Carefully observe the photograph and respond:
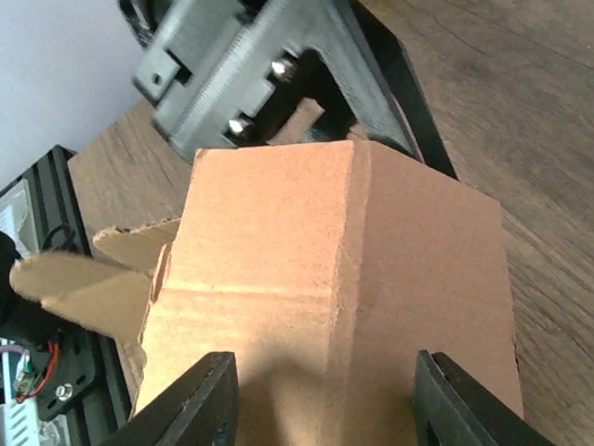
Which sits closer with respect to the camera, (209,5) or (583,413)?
(209,5)

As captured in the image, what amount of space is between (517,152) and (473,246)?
0.834ft

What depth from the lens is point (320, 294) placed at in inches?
3.94

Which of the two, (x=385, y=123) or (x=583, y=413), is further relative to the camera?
(x=583, y=413)

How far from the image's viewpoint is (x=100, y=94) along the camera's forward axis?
0.658 m

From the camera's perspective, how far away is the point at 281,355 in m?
0.098

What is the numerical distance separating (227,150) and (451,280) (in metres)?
0.071

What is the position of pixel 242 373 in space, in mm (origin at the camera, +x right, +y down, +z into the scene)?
(-12, 34, 100)

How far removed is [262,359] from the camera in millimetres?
100

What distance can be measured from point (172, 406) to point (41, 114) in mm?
690

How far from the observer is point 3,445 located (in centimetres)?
43.1

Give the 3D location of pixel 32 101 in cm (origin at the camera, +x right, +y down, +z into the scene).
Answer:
(-36.6, -16.8, 62.3)

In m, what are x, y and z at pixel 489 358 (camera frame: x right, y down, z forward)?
(0.051, 0.036, 0.114)

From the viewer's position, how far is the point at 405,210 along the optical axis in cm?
11.2

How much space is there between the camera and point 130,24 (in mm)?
190

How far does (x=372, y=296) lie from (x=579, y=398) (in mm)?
226

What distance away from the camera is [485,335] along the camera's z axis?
0.378 ft

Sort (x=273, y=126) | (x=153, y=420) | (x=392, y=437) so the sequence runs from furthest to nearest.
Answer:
(x=273, y=126)
(x=392, y=437)
(x=153, y=420)

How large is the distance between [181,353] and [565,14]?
435mm

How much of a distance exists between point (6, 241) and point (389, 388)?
1.388 ft

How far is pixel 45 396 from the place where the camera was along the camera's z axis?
1.392ft

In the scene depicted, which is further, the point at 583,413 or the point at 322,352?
the point at 583,413

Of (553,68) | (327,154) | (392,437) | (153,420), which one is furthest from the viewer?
(553,68)
